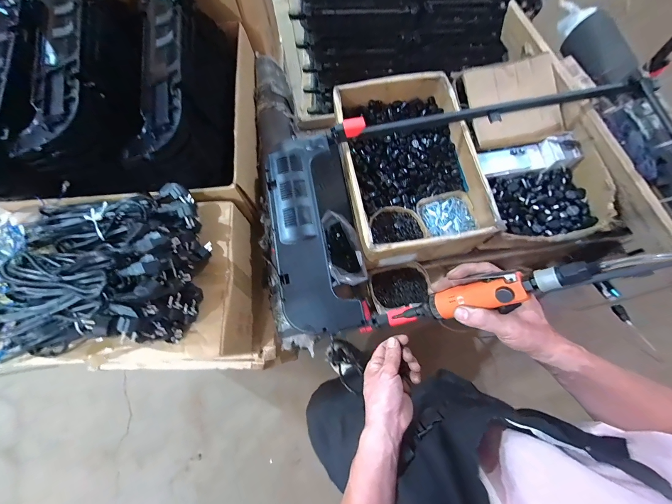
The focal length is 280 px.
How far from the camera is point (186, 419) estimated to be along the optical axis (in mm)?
1391

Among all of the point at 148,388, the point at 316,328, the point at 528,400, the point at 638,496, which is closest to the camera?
the point at 638,496

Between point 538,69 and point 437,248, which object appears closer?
point 437,248

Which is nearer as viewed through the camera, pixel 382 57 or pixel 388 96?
pixel 388 96

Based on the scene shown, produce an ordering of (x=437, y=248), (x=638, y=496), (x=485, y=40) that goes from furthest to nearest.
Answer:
(x=485, y=40), (x=437, y=248), (x=638, y=496)

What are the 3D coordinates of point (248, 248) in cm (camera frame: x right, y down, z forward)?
(-22.7, -0.8, 73.4)

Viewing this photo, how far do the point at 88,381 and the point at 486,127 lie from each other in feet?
6.49

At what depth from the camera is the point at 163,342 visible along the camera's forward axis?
0.54m

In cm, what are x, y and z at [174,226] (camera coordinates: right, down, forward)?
(-33.2, -5.2, 58.0)

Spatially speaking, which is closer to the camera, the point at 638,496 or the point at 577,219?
the point at 638,496

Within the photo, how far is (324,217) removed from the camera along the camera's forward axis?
2.576 feet

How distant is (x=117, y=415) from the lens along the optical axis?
135.4 centimetres

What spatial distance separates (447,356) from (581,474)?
1249 mm

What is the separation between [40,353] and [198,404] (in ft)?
3.43

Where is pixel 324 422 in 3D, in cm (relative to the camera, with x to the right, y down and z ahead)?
(-3.6, 56.3, 93.6)

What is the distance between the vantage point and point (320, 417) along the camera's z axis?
3.099ft

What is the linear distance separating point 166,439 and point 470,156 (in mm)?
1747

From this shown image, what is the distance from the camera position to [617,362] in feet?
3.81

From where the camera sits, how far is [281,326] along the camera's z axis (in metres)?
0.64

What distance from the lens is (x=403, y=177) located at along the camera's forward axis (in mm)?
859

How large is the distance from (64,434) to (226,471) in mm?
766

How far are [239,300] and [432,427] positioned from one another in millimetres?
447

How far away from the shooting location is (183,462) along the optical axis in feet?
4.31
